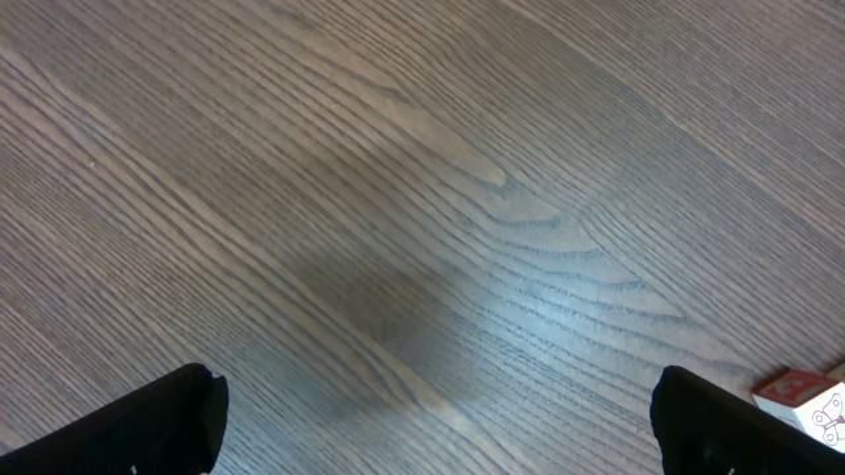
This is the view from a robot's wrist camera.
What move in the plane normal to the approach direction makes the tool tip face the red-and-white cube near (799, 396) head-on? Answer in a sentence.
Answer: To face the red-and-white cube near (799, 396) head-on, the hand should translate 19.8 cm right and 10.1 cm down.
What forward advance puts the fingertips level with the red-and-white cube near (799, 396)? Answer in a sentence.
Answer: The fingertips would draw level with the red-and-white cube near (799, 396) after a forward move of 9.4 cm.
